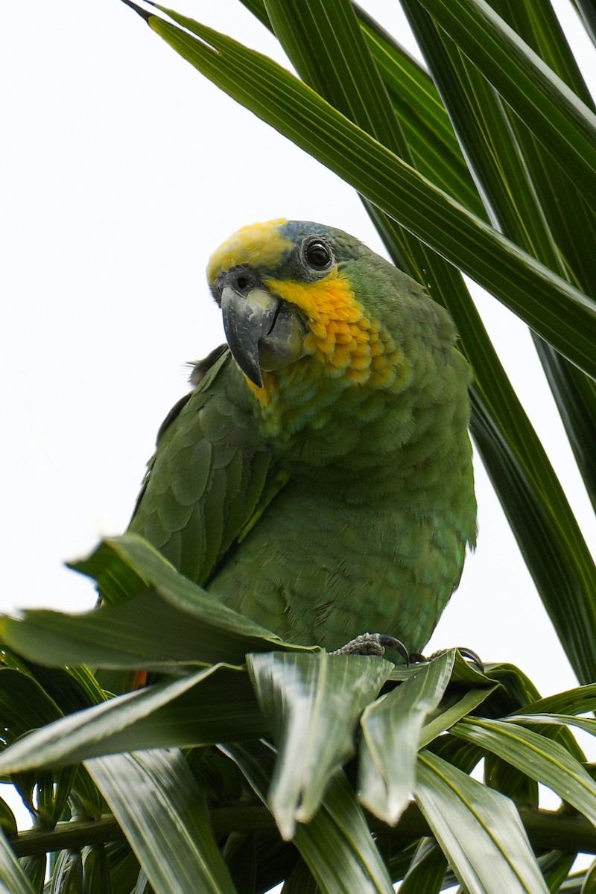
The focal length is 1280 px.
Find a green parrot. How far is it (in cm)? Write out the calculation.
Location: (318, 444)
Endpoints: (311, 223), (328, 648)
Apparent size = √((328 - 311)² + (648 - 223)²) = 425 px
True size ≈ 18.5 cm
Distance = focal length · true size / apparent size = 1280 · 18.5 / 425 = 55.7 cm
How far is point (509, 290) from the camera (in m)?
0.374
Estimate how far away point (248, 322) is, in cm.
52.9
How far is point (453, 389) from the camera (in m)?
0.564
